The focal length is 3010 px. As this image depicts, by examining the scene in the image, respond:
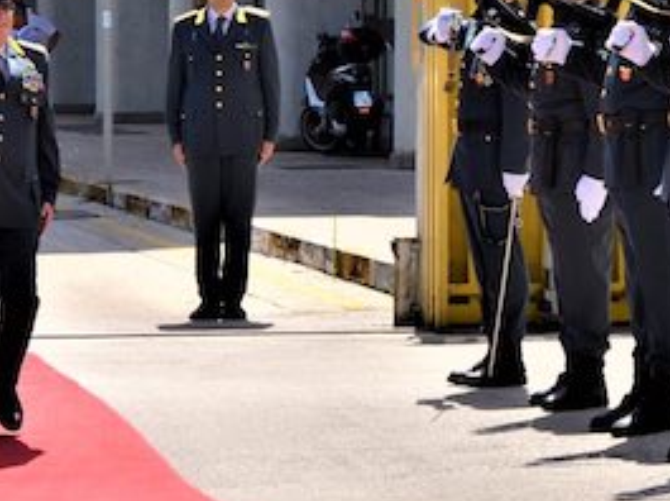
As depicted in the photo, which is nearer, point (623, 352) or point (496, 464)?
point (496, 464)

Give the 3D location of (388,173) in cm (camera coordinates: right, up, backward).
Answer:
(54, 79, -3062)

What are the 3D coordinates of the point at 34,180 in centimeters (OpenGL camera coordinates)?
(-126, 29, -1254)

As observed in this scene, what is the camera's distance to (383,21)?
35.6 m

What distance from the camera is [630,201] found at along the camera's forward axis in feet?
41.5

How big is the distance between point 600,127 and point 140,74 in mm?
35209

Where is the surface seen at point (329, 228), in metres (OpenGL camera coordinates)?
(-0.04, 0.16, -23.00)

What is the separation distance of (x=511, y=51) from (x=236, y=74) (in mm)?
3585

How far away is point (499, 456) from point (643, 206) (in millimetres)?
1276

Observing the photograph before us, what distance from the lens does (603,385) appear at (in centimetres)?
1359

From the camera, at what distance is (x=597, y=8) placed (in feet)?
43.9

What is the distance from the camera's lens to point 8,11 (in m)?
12.4

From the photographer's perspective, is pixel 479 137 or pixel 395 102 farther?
pixel 395 102

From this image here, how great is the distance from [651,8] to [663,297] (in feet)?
4.16

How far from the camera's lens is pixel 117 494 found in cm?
1132

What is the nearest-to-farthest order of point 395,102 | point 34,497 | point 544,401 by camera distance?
point 34,497
point 544,401
point 395,102

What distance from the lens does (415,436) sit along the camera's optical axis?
1280cm

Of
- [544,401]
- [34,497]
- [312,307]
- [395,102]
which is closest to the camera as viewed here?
[34,497]

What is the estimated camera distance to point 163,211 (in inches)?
1032

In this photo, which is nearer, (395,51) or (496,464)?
(496,464)

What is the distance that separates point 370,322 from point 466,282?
0.96 m

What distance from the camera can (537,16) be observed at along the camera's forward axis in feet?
49.0

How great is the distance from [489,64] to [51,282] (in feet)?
22.7
